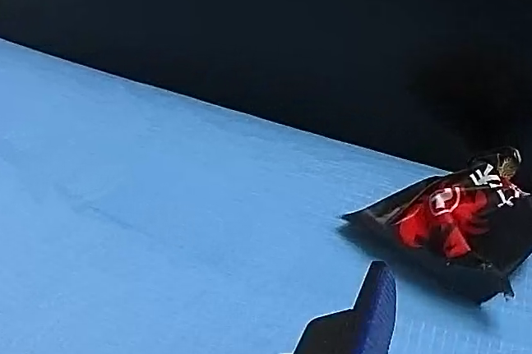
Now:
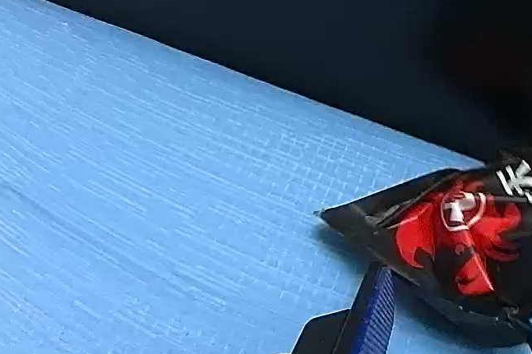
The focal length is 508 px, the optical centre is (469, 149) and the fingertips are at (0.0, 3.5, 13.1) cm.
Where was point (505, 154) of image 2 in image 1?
[474, 161]
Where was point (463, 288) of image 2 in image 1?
[448, 252]
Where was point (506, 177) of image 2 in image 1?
[477, 176]
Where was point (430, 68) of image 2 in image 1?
[418, 103]
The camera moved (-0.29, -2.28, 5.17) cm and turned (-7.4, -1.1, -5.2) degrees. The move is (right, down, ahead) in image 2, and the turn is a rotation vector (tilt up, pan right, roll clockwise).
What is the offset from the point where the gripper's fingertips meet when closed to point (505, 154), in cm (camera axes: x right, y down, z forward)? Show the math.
In image 1: (474, 161)
Lens distortion: small
Without the rotation = (474, 161) rotated by (7.4, 1.1, 5.2) degrees = (486, 96)
Disparity in y = 96 - 154 = -58 px
Pixels from centre = 96 - 149 = -53 px
Depth = (focal length * move down - pixels from centre * move ahead) / disparity = (508 * (-2.28) - (-53) * 5.17) / (-58) = (-1158.24 - (-274.01)) / (-58) = -884.23 / (-58) = 15.2 cm
Right of the camera = (x - centre x) * depth / focal length = (505 - 469) * 15.2 / 508 = 1.1 cm
Down from the camera = (y - centre y) * depth / focal length = (154 - 149) * 15.2 / 508 = 0.1 cm
Offset = (right, down, depth) - fingertips = (1.1, 0.1, 15.2) - (0.0, 3.5, 13.1) = (1.1, -3.4, 2.1) cm
Is that point where the fingertips would close? no
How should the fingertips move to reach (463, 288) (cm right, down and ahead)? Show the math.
In image 1: (448, 252)
Lens distortion: small
Without the rotation = (448, 252) rotated by (7.4, 1.1, 5.2) degrees = (452, 183)
Disparity in y = 183 - 288 = -105 px
Pixels from centre = 183 - 149 = 34 px
Depth = (focal length * move down - pixels from centre * move ahead) / disparity = (508 * (-2.28) - 34 * 5.17) / (-105) = (-1158.24 - 175.78) / (-105) = -1334.02 / (-105) = 12.7 cm
Right of the camera = (x - centre x) * depth / focal length = (463 - 469) * 12.7 / 508 = -0.1 cm
Down from the camera = (y - centre y) * depth / focal length = (288 - 149) * 12.7 / 508 = 3.5 cm
Offset = (right, down, depth) - fingertips = (-0.1, 3.5, 12.7) - (0.0, 3.5, 13.1) = (-0.1, 0.0, -0.4) cm
Is that point where the fingertips would close? yes
